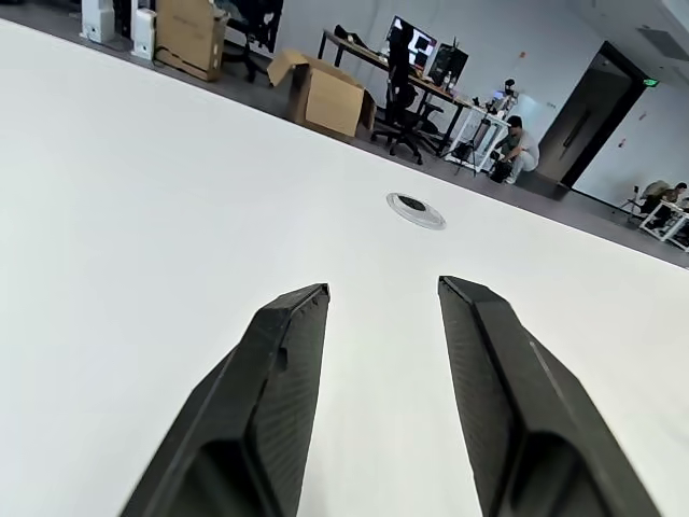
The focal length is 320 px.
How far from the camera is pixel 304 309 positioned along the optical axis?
0.257 feet

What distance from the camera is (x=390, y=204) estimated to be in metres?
0.390

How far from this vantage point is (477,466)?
0.067 metres

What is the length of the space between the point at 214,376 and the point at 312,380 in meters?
0.026

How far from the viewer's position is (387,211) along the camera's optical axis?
1.211 ft

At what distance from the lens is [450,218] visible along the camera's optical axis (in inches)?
17.02

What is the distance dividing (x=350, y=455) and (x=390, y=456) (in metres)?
0.018

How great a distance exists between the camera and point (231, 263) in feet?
0.658

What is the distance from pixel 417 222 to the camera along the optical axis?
1.238ft

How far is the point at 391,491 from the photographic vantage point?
0.424 feet

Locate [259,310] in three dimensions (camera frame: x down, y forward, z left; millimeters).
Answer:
(7, 72, 21)

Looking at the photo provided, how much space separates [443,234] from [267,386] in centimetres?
35.2

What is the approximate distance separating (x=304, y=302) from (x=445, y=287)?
40 mm

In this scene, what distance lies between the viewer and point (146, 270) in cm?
16.9

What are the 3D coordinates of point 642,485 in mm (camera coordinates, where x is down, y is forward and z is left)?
(32, 49, -44)

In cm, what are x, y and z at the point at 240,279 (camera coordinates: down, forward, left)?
(0.1, 19.2, 6.7)
